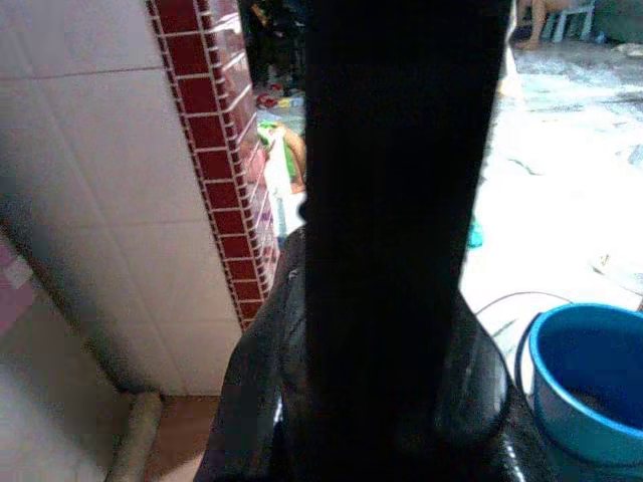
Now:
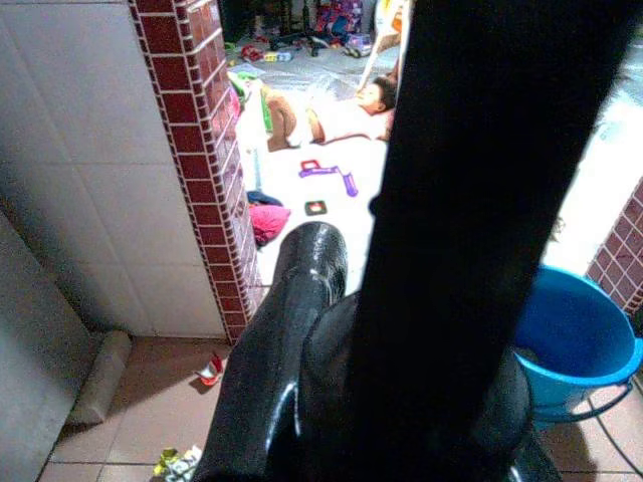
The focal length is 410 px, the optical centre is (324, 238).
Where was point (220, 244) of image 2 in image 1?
[255, 299]
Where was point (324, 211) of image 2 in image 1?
hidden
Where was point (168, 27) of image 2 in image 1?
[204, 88]
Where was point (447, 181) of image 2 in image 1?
on the gripper
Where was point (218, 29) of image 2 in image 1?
[248, 85]
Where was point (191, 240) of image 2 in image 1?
[225, 296]
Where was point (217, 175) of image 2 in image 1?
[252, 229]
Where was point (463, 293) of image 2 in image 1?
on the gripper
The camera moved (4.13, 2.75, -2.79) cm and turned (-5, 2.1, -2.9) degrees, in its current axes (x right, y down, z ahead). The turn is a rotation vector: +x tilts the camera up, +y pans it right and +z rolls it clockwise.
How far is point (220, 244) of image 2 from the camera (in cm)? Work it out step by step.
In image 1: (255, 299)
Lens distortion: small
Corrected for the turn = (255, 299) rotated by (5, -2.1, 2.9) degrees = (238, 259)
Disparity in x = 238 - 220 = 18 px
Pixels from centre = 238 - 324 = -86 px
Depth = (focal length * move right - pixels from centre * move ahead) / disparity = (410 * 4.13 - (-86) * (-2.79)) / 18 = (1693.3 - 239.94) / 18 = 1453.36 / 18 = 80.7 cm
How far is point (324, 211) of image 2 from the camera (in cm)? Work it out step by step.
In image 1: hidden, so can't triangulate
Depth by eye ~ 141.0 cm
